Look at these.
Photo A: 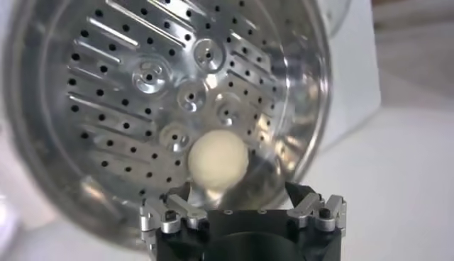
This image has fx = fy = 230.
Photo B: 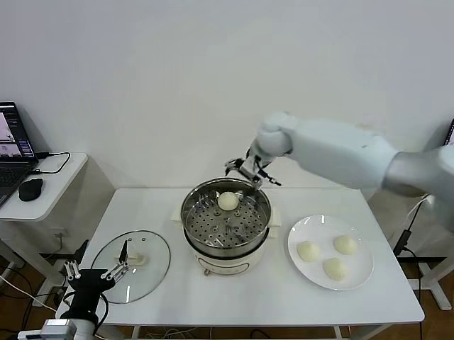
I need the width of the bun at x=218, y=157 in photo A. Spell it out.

Seventy-eight millimetres.

